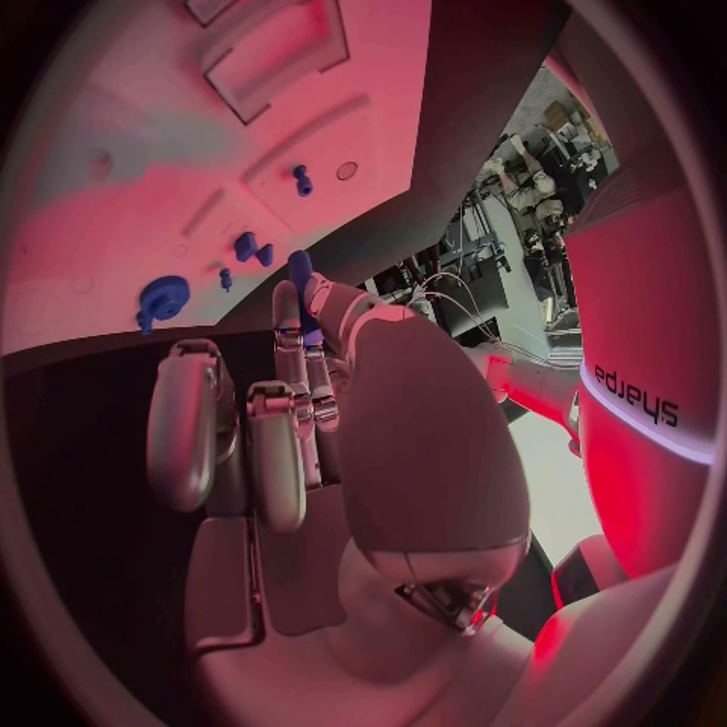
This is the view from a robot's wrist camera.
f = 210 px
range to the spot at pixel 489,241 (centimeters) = 113.5
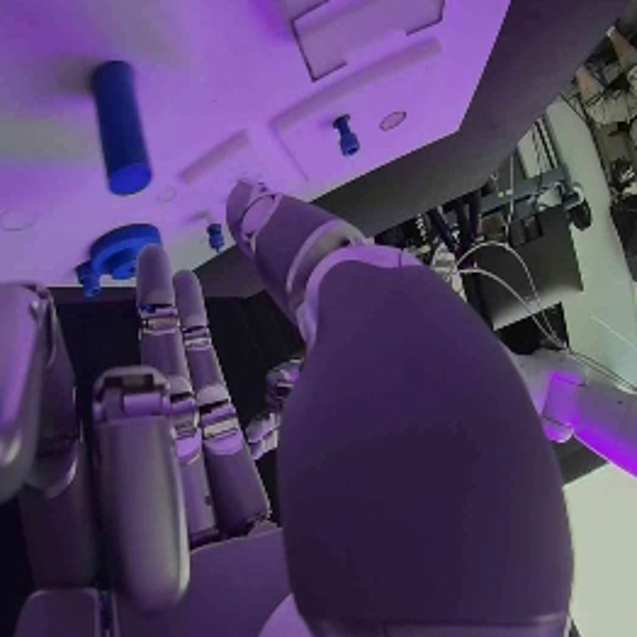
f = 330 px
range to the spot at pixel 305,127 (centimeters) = 19.7
